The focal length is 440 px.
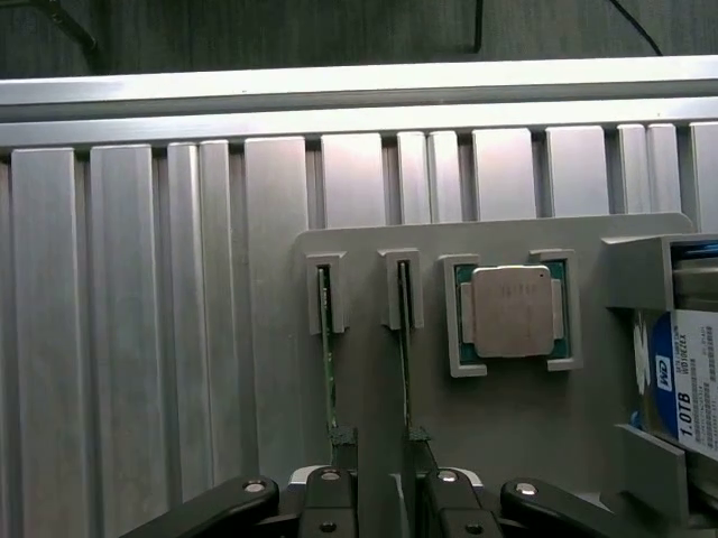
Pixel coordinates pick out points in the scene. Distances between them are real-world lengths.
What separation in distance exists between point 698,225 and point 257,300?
0.238 metres

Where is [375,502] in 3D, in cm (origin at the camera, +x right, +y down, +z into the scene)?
(0.9, 11.3, 21.7)

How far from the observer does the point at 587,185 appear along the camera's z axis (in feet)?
0.766

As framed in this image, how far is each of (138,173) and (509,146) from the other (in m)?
0.195

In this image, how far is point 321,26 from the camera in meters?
1.093

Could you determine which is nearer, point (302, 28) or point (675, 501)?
point (675, 501)

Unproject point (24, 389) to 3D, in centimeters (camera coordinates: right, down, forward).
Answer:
(-16.9, 5.9, 22.1)

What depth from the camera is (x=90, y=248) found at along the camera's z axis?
22.7cm

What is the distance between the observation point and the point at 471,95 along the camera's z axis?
23.5 cm

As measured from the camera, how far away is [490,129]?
0.768ft

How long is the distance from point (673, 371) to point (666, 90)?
6.10 inches

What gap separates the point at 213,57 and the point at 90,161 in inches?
38.98

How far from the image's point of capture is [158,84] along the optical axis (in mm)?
228

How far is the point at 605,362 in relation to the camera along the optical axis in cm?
22.5

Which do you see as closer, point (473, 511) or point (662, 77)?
point (473, 511)

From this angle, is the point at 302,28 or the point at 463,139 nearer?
the point at 463,139

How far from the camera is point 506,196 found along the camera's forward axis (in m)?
0.232
